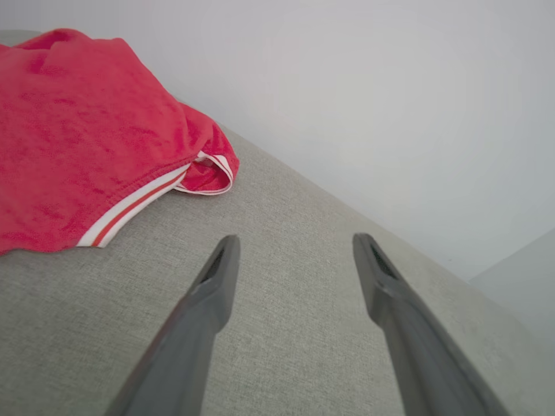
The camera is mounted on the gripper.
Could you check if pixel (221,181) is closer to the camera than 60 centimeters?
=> Yes
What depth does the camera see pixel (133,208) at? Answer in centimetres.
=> Approx. 21.6 centimeters
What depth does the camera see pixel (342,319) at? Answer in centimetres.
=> Approx. 26.5 centimeters
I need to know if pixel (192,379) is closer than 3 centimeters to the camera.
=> No
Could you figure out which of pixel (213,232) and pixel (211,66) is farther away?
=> Pixel (211,66)
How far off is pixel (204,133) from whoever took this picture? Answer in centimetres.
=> Approx. 26.9 centimeters
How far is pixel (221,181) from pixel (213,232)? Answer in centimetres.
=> Approx. 5.5 centimeters
